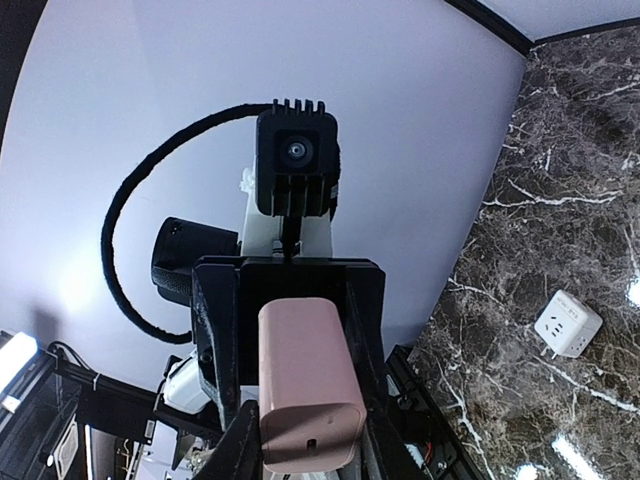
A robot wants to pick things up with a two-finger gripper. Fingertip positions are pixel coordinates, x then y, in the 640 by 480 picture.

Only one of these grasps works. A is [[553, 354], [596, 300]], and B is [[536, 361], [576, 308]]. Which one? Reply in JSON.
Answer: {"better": "A", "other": "finger_hits_object"}

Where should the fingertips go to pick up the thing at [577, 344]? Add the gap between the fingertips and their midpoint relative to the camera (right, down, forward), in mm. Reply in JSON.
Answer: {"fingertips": [[549, 351], [589, 293]], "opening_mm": 86, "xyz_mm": [306, 97, 316]}

